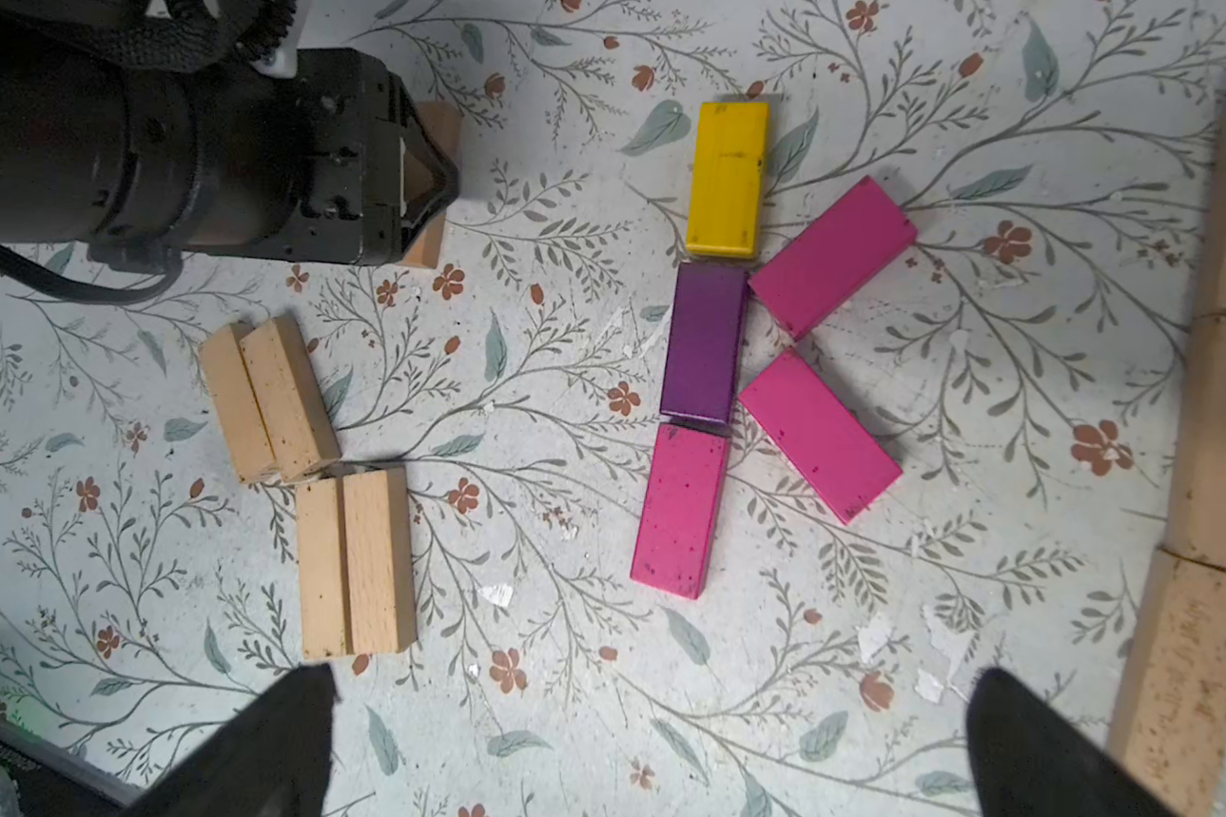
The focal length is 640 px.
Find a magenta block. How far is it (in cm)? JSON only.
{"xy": [681, 507], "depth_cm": 25.5}
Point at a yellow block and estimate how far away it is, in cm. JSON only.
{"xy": [727, 177], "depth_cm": 26.5}
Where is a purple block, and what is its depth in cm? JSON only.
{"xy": [703, 340], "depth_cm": 26.1}
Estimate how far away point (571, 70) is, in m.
0.309
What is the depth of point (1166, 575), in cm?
21.0
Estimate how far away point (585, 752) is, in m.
0.271
